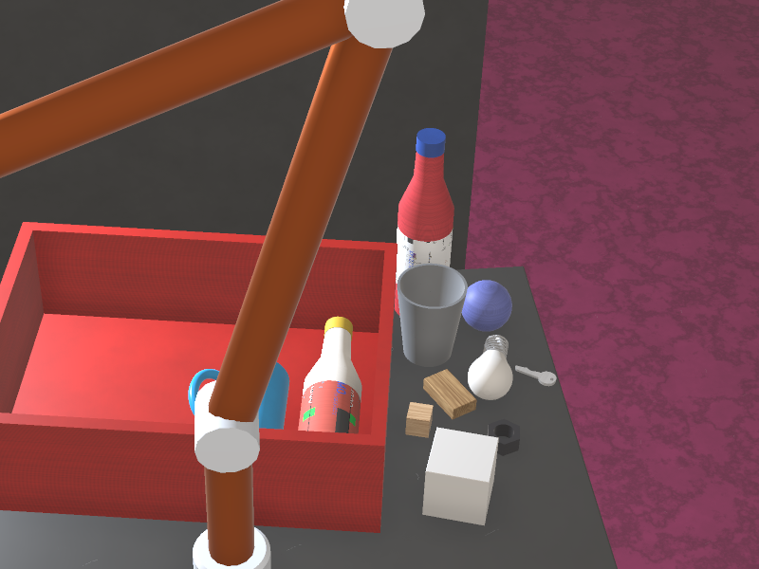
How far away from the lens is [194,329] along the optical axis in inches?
68.76

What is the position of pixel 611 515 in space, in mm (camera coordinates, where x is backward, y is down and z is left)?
(-2573, 374, -375)

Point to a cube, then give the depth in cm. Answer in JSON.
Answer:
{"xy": [418, 419], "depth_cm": 162.1}

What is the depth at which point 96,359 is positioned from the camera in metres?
1.704

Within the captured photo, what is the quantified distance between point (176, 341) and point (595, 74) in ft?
6.780

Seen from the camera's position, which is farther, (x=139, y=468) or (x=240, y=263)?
(x=240, y=263)

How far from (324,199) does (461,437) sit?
0.433m

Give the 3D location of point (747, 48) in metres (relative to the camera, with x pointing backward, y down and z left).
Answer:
(-3.704, -0.549, -0.856)

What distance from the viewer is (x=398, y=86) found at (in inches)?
82.50

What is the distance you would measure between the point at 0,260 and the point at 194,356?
1.939 feet

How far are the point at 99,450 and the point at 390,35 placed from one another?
0.572 metres

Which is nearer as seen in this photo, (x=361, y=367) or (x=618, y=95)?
(x=361, y=367)

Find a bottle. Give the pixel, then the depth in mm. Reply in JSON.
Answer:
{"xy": [425, 209], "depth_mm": 1679}

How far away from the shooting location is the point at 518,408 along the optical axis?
1.673 m

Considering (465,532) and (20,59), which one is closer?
(465,532)

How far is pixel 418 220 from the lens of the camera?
1.684 metres

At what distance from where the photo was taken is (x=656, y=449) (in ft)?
8.833

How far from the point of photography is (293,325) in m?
1.752

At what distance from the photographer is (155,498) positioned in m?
1.518
